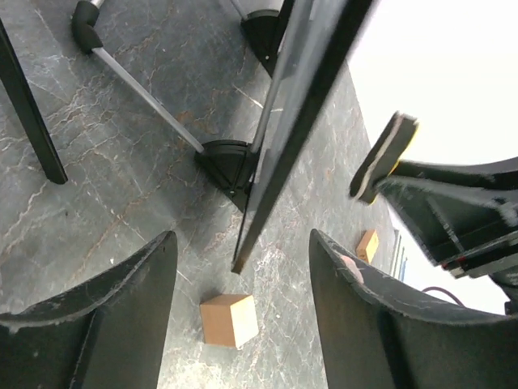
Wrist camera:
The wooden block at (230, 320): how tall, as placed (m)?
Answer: Around 0.025 meters
